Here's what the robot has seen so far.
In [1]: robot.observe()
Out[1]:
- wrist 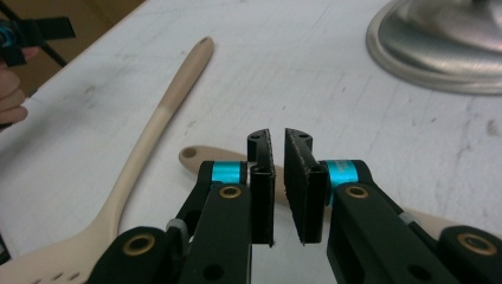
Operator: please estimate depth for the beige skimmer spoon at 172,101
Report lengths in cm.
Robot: 23.6
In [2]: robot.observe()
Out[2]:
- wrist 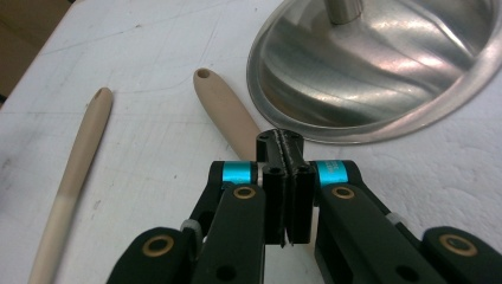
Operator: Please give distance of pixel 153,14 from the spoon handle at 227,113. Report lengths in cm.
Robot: 23.1
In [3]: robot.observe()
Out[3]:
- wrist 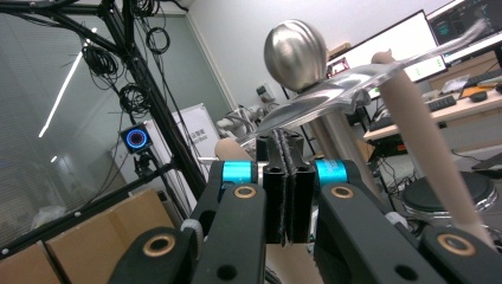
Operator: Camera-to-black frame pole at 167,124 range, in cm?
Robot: 151.3
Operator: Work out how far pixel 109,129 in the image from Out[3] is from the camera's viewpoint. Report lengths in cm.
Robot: 279.8
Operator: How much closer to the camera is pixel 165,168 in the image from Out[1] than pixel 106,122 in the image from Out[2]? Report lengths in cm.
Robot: 5.1
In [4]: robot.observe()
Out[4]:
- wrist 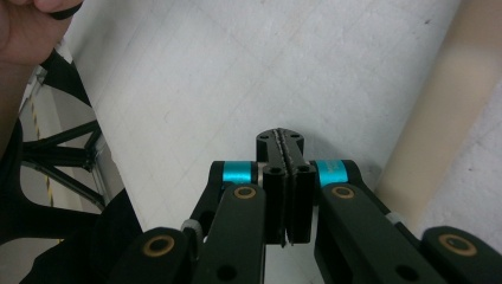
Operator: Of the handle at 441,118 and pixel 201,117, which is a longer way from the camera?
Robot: pixel 201,117
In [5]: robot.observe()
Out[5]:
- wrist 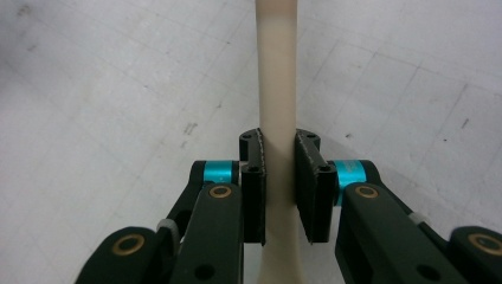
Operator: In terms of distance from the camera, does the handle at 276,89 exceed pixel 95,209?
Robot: no
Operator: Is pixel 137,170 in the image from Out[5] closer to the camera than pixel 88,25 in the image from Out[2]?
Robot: yes
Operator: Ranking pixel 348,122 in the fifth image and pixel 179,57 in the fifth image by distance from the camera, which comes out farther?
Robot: pixel 179,57 in the fifth image
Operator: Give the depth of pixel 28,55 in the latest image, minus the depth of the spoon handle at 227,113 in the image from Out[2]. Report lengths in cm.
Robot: 5.3
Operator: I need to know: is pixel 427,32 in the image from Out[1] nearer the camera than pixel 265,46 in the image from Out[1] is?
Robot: yes
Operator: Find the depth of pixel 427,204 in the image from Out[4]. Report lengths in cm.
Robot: 8.0
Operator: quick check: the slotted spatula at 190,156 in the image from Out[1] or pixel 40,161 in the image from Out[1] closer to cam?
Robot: slotted spatula at 190,156 in the image from Out[1]
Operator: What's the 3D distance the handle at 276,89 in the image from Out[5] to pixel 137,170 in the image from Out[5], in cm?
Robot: 10.1
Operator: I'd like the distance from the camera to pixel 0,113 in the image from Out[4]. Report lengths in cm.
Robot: 20.7
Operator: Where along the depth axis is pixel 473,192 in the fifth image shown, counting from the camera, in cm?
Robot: 9.5
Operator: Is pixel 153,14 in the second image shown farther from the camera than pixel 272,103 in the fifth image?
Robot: yes
